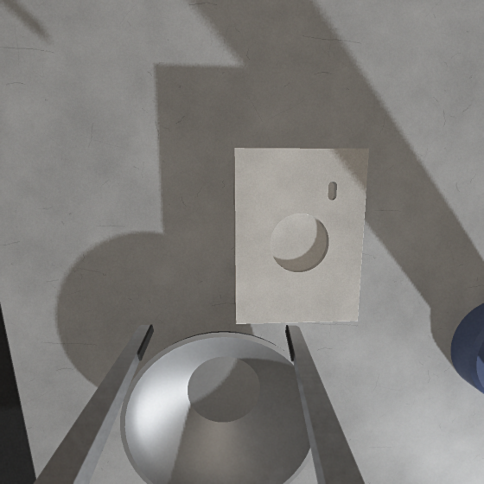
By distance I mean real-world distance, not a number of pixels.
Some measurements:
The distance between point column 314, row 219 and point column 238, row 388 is 16 cm.
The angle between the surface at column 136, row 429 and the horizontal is 55 degrees.
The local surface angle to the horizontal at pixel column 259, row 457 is 41 degrees.
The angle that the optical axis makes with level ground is 82 degrees.
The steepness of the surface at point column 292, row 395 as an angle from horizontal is 40 degrees.
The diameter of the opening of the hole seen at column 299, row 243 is 4 cm.
